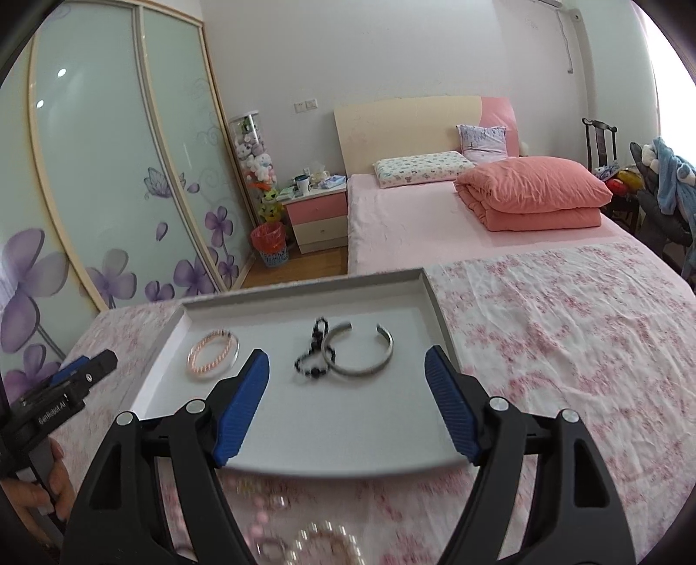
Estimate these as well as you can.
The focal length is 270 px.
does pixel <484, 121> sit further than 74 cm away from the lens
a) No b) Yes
b) Yes
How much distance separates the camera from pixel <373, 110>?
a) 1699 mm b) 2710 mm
a) 1699 mm
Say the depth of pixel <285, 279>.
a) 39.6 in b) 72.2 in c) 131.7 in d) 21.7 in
b) 72.2 in
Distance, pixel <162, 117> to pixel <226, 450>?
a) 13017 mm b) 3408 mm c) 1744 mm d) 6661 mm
c) 1744 mm
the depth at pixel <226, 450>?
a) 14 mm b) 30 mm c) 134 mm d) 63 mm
d) 63 mm
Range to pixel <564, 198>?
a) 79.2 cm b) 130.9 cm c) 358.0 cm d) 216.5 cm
a) 79.2 cm
